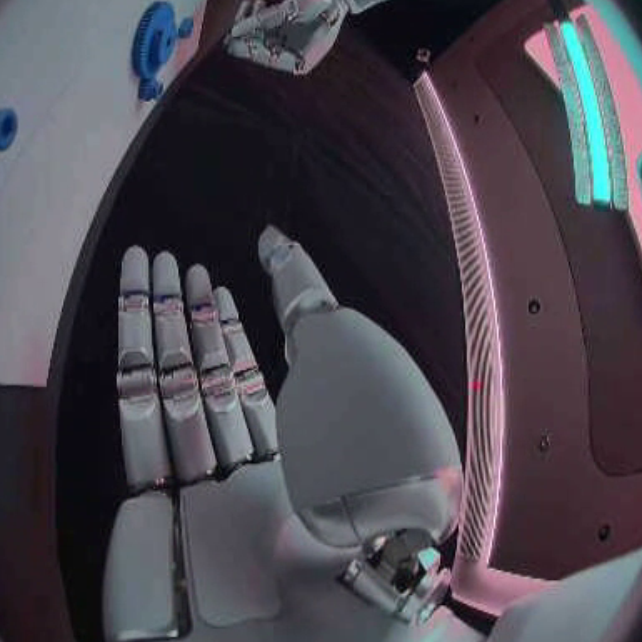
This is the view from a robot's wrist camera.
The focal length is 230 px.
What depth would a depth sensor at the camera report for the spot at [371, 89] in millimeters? 1321 mm
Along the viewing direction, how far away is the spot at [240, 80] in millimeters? 673 mm
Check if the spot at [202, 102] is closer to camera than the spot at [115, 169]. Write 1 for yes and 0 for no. 0
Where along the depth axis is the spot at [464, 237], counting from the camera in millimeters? 1347 mm
